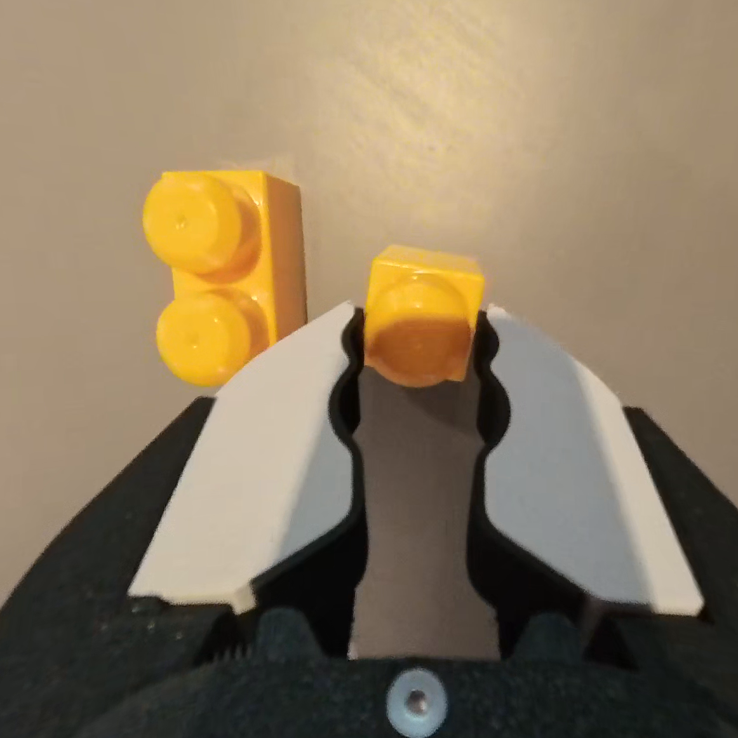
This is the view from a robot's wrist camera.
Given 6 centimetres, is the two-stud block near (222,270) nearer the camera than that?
nope
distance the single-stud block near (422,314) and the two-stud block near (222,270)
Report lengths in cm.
about 6.2 centimetres
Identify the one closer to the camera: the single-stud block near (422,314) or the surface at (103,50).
the single-stud block near (422,314)
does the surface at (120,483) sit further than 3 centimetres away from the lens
yep
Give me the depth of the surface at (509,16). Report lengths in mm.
about 163 millimetres
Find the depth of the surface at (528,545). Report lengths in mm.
about 68 millimetres
